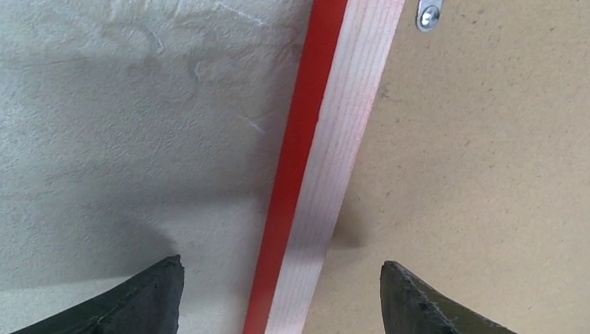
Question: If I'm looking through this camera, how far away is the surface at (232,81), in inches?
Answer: I'd say 4.8 inches.

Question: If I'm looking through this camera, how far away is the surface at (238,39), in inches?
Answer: I'd say 4.6 inches.

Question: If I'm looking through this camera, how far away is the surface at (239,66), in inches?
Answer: I'd say 4.8 inches.

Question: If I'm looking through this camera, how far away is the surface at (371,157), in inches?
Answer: I'd say 5.8 inches.

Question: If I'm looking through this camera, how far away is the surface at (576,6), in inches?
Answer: I'd say 5.6 inches.

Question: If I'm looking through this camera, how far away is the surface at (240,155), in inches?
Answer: I'd say 5.3 inches.

